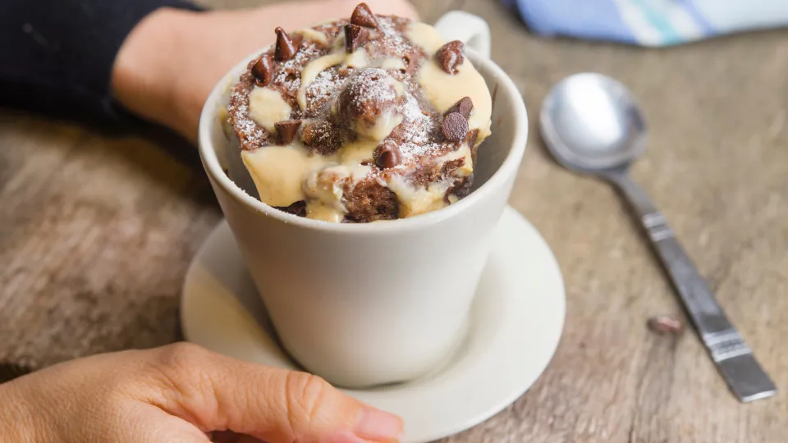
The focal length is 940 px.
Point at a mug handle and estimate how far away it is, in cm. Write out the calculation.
Pixel: (465, 30)
Edge pixels: (441, 17), (489, 43)
Span in pixels = sqrt((489 - 441)**2 + (43 - 17)**2) = 55 px
Actual span ~ 1.7 cm
Distance = focal length * actual span / span in pixels = 940 * 1.7 / 55 = 29.1 cm
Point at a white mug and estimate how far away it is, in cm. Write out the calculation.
Pixel: (373, 264)
Edge pixels: (281, 336), (524, 113)
Span in pixels = sqrt((524 - 281)**2 + (336 - 113)**2) = 330 px
Actual span ~ 9.4 cm
Distance = focal length * actual span / span in pixels = 940 * 9.4 / 330 = 26.8 cm
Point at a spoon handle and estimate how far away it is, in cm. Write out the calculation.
Pixel: (699, 300)
Edge pixels: (620, 174), (758, 397)
Span in pixels = sqrt((758 - 620)**2 + (397 - 174)**2) = 262 px
Actual span ~ 9.2 cm
Distance = focal length * actual span / span in pixels = 940 * 9.2 / 262 = 33.0 cm
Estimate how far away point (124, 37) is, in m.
0.399
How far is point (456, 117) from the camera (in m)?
0.254
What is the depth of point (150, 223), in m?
0.358
